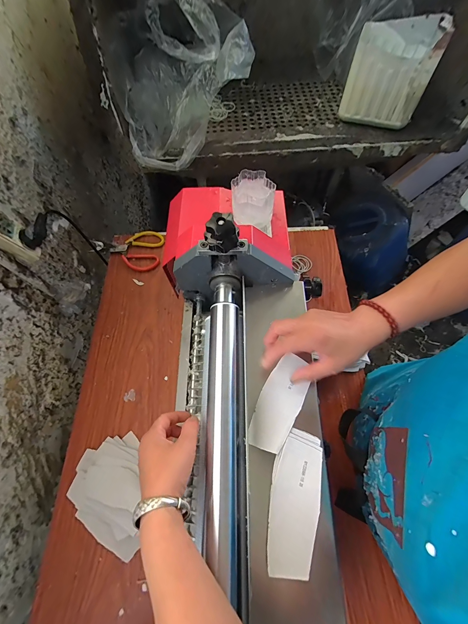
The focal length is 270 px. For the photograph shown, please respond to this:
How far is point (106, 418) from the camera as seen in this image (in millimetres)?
550

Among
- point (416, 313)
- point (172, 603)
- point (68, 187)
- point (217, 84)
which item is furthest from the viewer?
point (68, 187)

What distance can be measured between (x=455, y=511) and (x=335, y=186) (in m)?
1.286

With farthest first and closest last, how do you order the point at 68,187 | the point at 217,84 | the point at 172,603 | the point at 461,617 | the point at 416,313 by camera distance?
the point at 68,187, the point at 217,84, the point at 416,313, the point at 172,603, the point at 461,617

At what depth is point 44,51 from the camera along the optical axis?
678mm

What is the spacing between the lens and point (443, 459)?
21.3 cm

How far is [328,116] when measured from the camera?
0.805 meters

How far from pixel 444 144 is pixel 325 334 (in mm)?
853

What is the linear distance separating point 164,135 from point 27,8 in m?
0.374

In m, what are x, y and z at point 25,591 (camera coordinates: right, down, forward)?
(-0.409, 0.547, 0.533)

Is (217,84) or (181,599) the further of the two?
(217,84)

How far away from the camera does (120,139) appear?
68.9 centimetres

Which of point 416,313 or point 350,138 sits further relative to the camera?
point 350,138

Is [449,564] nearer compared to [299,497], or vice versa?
[449,564]

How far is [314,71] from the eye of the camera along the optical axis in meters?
0.872

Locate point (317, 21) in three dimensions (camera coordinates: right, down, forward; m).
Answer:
(0.227, -0.790, 0.721)

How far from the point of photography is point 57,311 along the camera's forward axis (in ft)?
2.178

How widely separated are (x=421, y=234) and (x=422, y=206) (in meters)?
0.187

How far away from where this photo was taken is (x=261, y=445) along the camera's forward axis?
0.351 m

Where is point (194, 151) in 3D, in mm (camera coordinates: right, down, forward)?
(-109, -442, 734)

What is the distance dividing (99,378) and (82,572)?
318 mm

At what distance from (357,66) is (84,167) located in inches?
32.00

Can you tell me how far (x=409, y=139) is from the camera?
75.9cm
